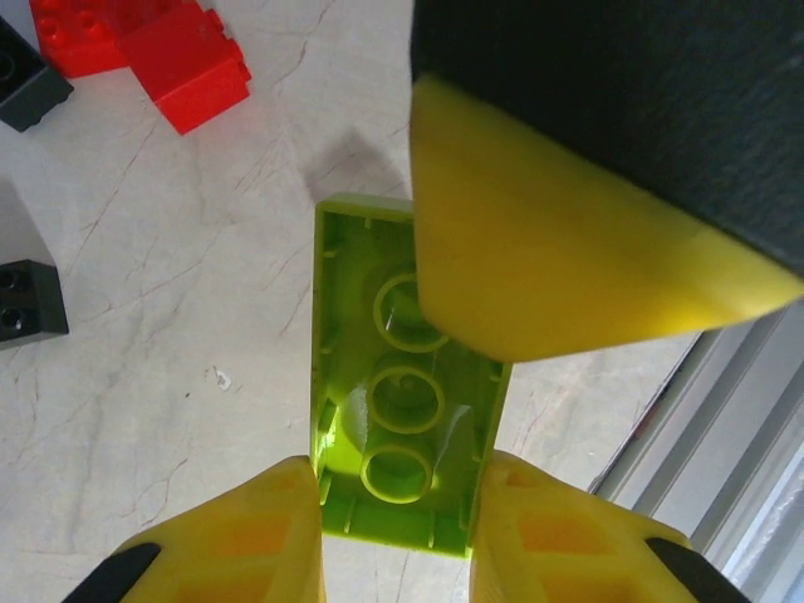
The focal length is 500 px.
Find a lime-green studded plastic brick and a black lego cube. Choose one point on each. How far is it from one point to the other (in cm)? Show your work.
Lime-green studded plastic brick: at (406, 408), depth: about 8.3 cm
Black lego cube: at (32, 304), depth: about 19.9 cm
Offset across the image: about 15.1 cm
Depth offset = 19.9 - 8.3 = 11.6 cm
Straight-line distance = sqrt(offset across the image^2 + depth offset^2) = sqrt(15.1^2 + 11.6^2) = 19.0 cm
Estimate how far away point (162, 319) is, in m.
0.22
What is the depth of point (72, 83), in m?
0.23
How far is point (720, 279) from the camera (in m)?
0.04
